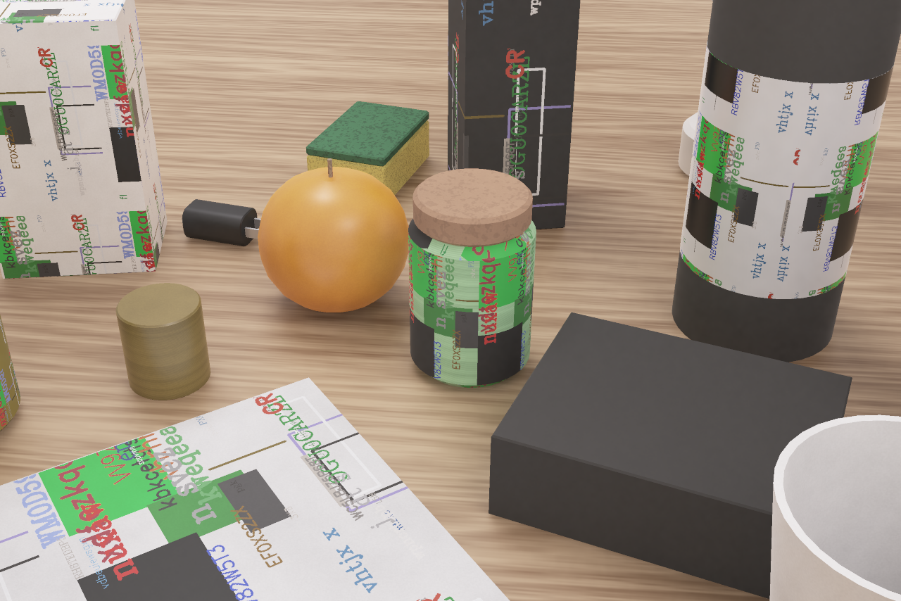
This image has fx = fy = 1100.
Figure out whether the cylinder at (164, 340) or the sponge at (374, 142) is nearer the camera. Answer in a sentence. Depth-wise, of the sponge at (374, 142) and the cylinder at (164, 340), the nearer is the cylinder.
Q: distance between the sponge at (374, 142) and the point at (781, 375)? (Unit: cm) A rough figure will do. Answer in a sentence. The point at (781, 375) lies at a distance from the sponge at (374, 142) of about 34 centimeters.
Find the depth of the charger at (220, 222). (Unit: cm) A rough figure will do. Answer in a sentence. From where the picture was taken, the charger at (220, 222) is about 67 centimeters away.
